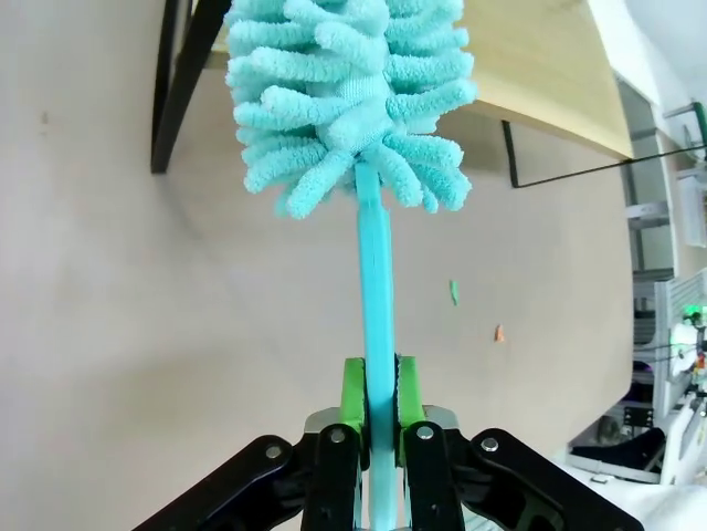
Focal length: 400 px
> If you measured from the camera, would pixel x=538, y=178 or pixel x=542, y=482 be closer?
Pixel x=542, y=482 sits closer.
> If you measured from the camera, would pixel x=637, y=257 or pixel x=260, y=329 be closer?
Pixel x=260, y=329 sits closer.
> If you measured from the camera, would pixel x=10, y=195 or pixel x=231, y=120 be closer?
Pixel x=10, y=195 sits closer.
> What's the distance to pixel x=168, y=446 from the camera position?
The camera is 25.6 centimetres from pixel x=168, y=446.
